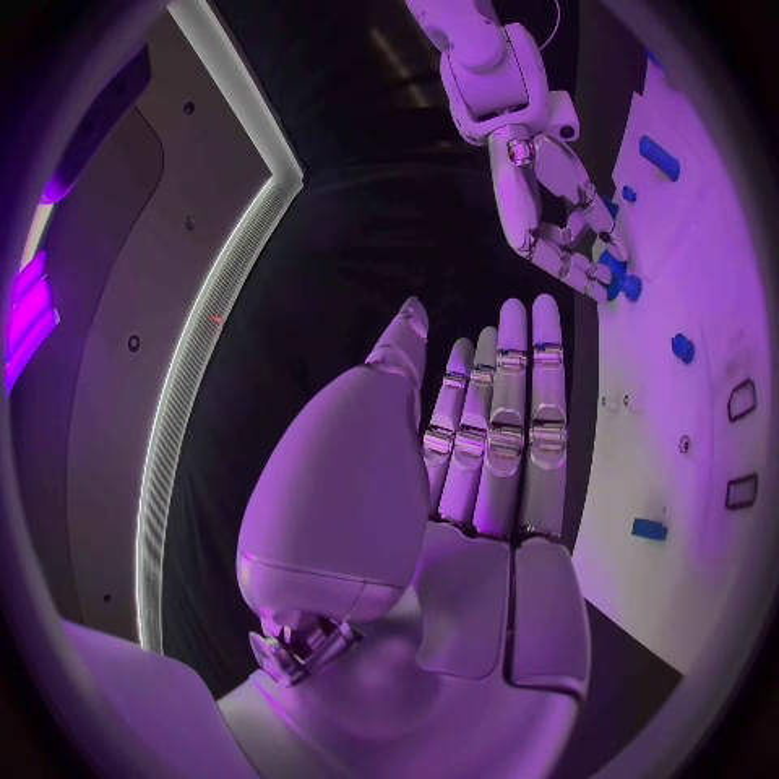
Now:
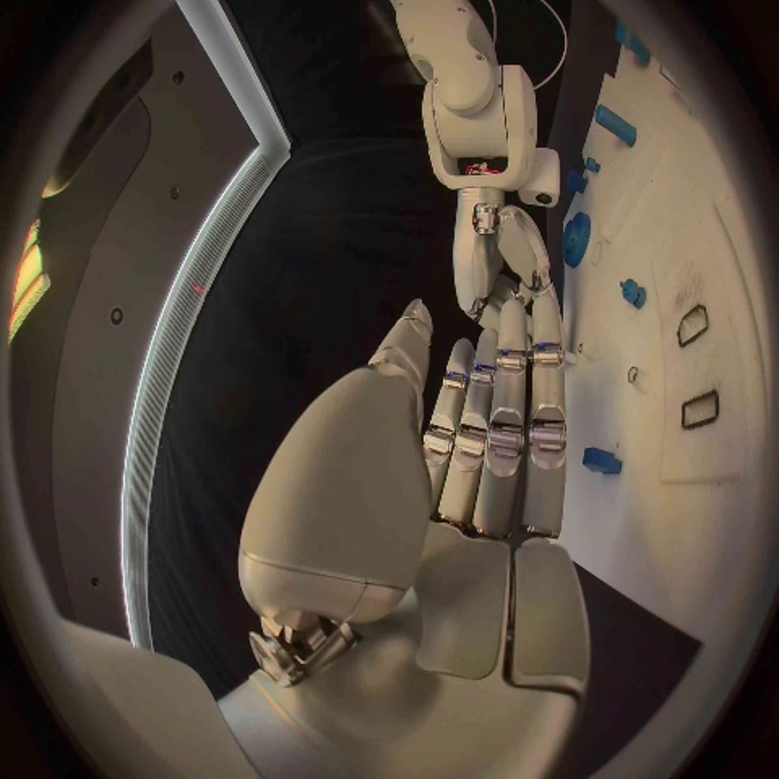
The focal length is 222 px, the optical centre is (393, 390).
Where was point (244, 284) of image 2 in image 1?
[260, 315]
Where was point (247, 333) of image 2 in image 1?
[264, 365]
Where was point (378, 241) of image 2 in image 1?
[396, 269]
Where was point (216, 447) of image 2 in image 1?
[233, 479]
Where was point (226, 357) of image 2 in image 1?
[243, 389]
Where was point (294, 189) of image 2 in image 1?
[308, 217]
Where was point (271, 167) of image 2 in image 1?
[285, 197]
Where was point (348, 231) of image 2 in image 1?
[364, 260]
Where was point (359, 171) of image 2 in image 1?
[373, 197]
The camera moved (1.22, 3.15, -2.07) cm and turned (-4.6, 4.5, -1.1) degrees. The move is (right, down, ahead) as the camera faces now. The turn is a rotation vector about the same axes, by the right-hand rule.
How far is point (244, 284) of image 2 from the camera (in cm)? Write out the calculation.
In image 1: (260, 315)
Lens distortion: too large to triangulate
Depth by eye ~ 82.9 cm
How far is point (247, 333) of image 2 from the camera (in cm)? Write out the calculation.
In image 1: (264, 365)
Lens distortion: too large to triangulate
Depth by eye ~ 75.8 cm
